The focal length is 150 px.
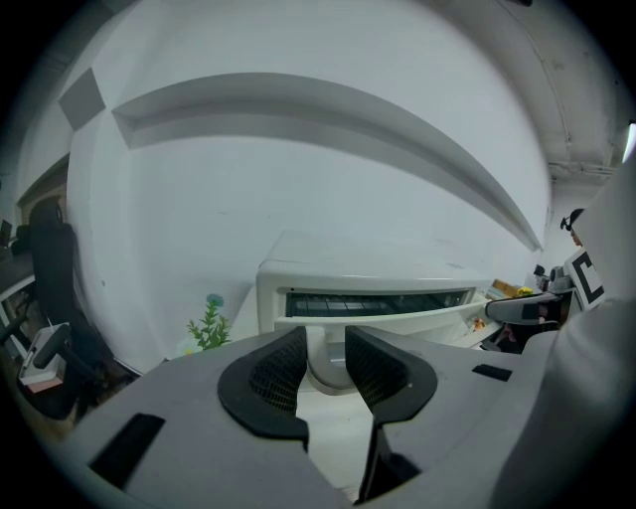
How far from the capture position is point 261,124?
423 mm

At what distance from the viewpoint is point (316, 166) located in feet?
1.647

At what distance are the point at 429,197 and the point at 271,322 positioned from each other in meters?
0.824

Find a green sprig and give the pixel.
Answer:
(210,327)

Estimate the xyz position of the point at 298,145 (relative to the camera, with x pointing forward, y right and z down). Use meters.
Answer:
(0.470, -0.084, -0.391)

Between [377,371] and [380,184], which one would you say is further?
[380,184]

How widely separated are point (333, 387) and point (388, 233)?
2.075ft

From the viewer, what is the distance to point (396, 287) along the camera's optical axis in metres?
0.153

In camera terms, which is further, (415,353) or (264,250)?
(264,250)

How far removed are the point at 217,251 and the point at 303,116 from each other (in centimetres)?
60.6

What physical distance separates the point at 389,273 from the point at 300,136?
0.562 metres

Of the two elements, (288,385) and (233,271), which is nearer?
(288,385)

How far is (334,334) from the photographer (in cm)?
11.3

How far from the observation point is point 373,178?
1.800 feet

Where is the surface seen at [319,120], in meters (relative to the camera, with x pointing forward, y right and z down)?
(0.454, -0.009, -0.498)

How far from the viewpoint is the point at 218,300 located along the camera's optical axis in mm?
240

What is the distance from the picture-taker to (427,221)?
2.130 feet

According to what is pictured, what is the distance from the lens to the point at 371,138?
0.502m
